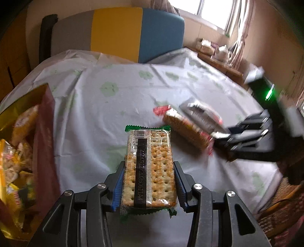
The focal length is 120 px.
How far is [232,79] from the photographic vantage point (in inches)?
38.27

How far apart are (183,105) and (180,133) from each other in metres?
0.096

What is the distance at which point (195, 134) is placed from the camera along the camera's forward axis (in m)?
0.174

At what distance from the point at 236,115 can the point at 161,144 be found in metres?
0.311

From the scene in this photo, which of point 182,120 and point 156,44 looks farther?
point 156,44

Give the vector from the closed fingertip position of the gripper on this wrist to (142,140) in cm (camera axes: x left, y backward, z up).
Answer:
(0.8, 0.1, 2.7)

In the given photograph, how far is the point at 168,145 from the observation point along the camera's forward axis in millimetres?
126

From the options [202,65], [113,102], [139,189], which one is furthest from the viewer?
[202,65]

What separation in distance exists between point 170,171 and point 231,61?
1699 mm

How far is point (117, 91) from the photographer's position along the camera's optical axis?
0.245 m

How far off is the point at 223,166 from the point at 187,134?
89 mm

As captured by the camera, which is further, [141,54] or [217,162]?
[141,54]

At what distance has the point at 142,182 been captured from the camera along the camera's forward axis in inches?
3.88

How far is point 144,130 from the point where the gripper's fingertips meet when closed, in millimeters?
39

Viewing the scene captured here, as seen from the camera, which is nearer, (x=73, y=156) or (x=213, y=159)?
(x=73, y=156)

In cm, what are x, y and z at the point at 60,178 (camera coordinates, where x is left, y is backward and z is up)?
(11.6, -11.0, -6.0)

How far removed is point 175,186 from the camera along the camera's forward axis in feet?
0.312

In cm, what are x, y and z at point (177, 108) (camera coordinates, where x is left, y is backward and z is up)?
(-6.1, -24.6, 5.4)

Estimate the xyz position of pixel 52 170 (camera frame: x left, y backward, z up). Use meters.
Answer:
(0.117, -0.099, -0.046)

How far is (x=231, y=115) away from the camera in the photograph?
0.279m

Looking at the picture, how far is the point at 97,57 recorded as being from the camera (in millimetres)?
653

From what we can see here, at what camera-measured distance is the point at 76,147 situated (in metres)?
0.144

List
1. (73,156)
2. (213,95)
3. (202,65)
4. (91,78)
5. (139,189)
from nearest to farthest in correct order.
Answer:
1. (139,189)
2. (73,156)
3. (91,78)
4. (213,95)
5. (202,65)

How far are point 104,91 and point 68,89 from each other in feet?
0.362

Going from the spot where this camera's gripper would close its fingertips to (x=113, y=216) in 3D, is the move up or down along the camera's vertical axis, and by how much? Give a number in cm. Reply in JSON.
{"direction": "down", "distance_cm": 5.8}

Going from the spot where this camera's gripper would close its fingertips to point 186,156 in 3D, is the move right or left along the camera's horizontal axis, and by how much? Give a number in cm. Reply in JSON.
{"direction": "right", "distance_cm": 5.6}

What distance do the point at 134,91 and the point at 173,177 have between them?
21.5cm
